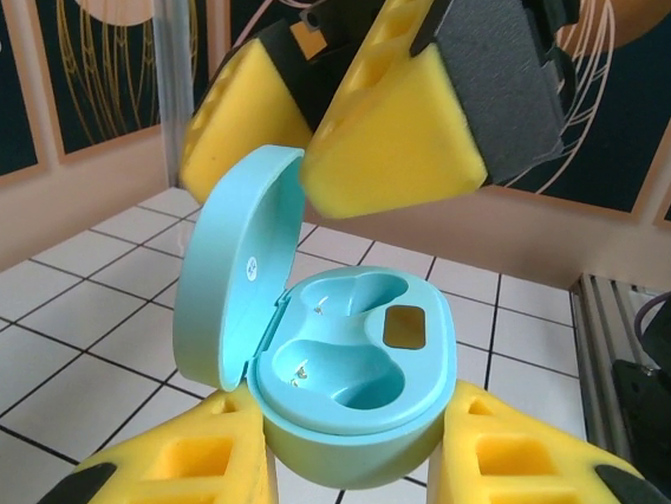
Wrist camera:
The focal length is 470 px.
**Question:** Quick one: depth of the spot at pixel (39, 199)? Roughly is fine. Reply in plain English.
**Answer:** The spot at pixel (39, 199) has a depth from the camera of 64 centimeters.

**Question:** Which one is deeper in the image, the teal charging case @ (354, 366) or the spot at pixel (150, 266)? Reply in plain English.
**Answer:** As for the spot at pixel (150, 266) and the teal charging case @ (354, 366), the farther away is the spot at pixel (150, 266).

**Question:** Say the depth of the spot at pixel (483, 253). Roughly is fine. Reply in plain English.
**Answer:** In camera coordinates, the spot at pixel (483, 253) has a depth of 77 centimeters.

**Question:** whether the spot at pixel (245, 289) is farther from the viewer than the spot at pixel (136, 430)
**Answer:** No

